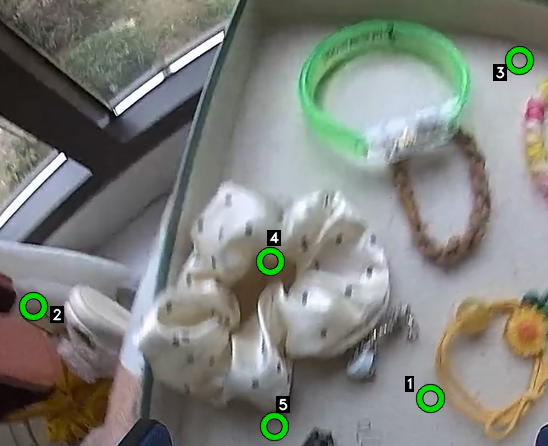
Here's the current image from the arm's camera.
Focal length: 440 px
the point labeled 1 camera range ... 0.16 m
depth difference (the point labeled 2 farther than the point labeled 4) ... 0.46 m
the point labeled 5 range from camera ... 0.17 m
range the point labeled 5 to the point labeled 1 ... 0.07 m
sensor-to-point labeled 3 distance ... 0.19 m
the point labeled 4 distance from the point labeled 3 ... 0.16 m
